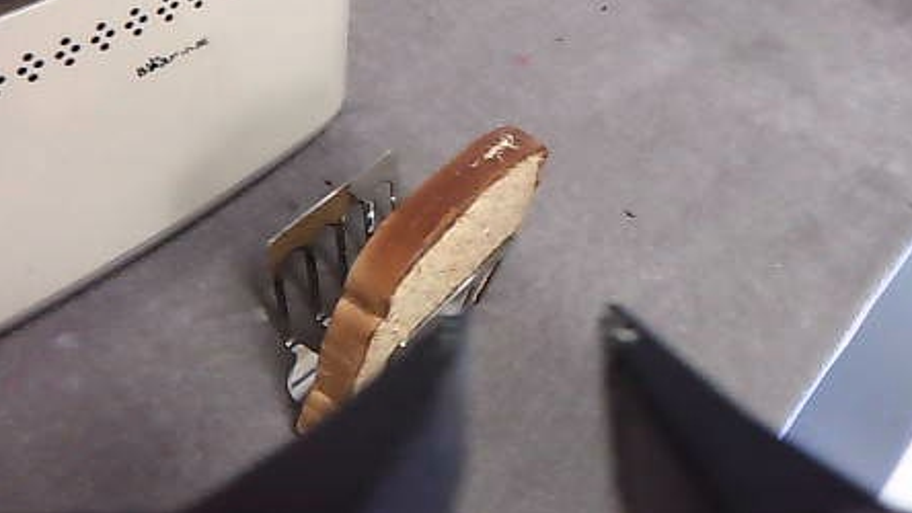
lateral delta fingertips to the toaster at (93,27)
Answer in meters. Round it. left by 0.15 m
The bread at (450,241) sideways from the fingers: how far? Answer in meters. Round it. left by 0.03 m
What's the left-right separation from the fingertips to the rack at (323,241)? Answer in meters. Round it. left by 0.11 m
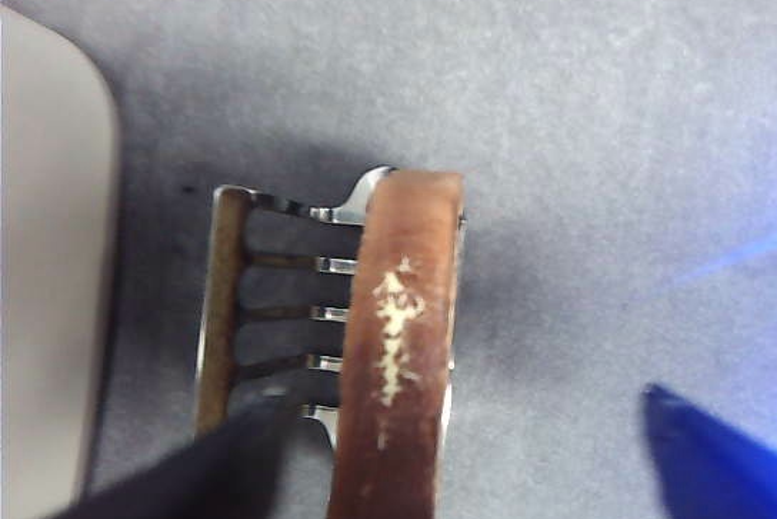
lateral delta fingertips to the rack at (220,299)
Answer in meters. Round it. left by 0.09 m
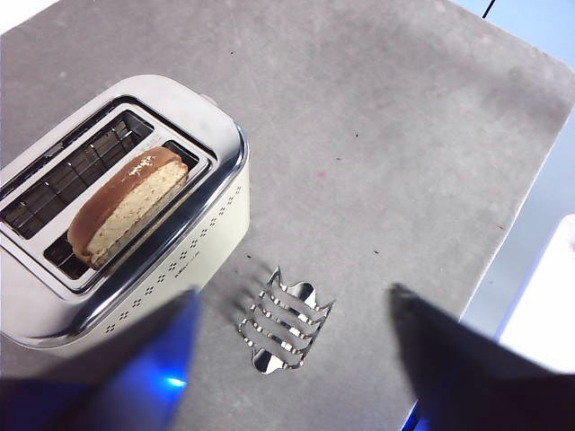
lateral delta fingertips to the rack at (286,320)
Answer in meters. Round it. left by 0.01 m
